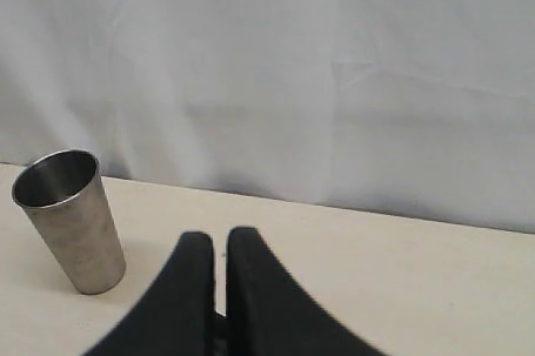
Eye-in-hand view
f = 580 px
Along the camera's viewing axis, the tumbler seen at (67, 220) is 573 mm out.
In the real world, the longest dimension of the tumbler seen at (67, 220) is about 161 mm.
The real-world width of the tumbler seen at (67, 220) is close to 78 mm.
